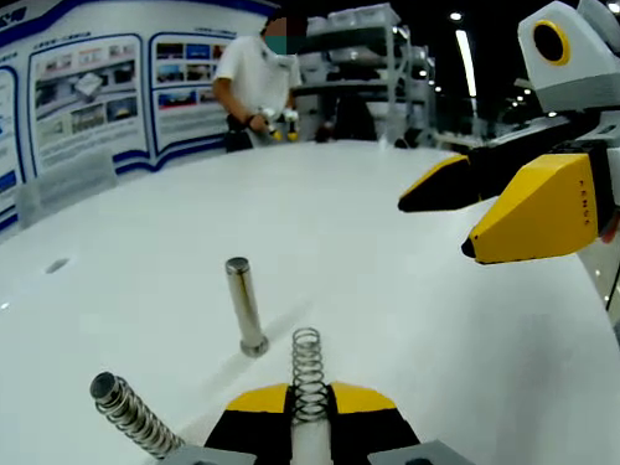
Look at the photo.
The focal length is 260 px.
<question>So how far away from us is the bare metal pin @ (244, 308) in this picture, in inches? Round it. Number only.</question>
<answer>5</answer>
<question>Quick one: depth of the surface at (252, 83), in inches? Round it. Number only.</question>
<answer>46</answer>
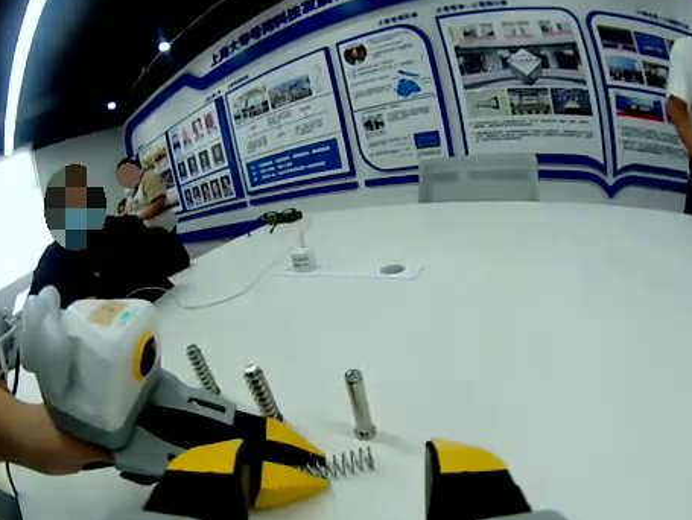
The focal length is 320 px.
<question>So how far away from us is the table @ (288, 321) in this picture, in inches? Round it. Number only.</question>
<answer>16</answer>
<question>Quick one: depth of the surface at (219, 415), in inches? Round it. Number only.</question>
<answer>7</answer>
